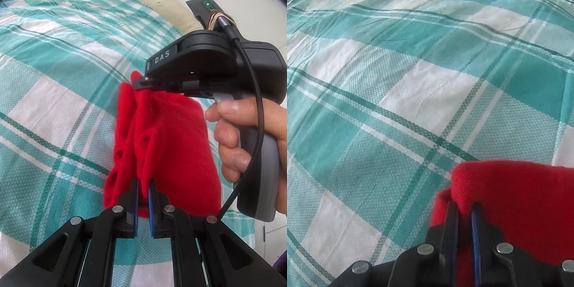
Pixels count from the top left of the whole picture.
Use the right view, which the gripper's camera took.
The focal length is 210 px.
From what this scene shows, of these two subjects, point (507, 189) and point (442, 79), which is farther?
point (442, 79)

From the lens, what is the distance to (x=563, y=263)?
0.056 meters

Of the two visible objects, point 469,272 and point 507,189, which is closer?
point 469,272

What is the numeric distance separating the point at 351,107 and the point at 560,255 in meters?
0.227

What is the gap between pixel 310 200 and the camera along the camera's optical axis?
0.606ft

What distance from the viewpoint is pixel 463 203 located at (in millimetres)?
114

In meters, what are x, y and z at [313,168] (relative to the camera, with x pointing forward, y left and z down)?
(0.196, 0.124, 0.024)

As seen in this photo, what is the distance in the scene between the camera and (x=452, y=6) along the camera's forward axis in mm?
271

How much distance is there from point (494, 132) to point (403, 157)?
0.265ft

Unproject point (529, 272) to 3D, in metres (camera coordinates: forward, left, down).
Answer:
(0.056, -0.032, 0.044)

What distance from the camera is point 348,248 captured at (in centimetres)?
16.2

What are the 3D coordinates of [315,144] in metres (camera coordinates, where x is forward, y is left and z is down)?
(0.206, 0.126, 0.000)

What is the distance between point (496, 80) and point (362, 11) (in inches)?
11.45

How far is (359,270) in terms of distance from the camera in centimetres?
6.3

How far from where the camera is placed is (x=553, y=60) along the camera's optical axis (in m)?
0.197

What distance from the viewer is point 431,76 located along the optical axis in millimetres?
208

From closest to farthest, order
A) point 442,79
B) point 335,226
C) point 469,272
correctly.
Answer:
point 469,272, point 335,226, point 442,79

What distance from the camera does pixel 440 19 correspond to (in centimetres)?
25.5

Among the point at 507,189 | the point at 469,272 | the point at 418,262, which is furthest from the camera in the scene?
the point at 507,189

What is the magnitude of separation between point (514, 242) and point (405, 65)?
200mm

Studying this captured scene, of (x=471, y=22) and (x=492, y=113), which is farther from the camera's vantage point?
(x=471, y=22)

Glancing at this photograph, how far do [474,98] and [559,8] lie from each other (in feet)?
0.884

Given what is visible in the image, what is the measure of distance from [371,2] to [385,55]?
7.80 inches
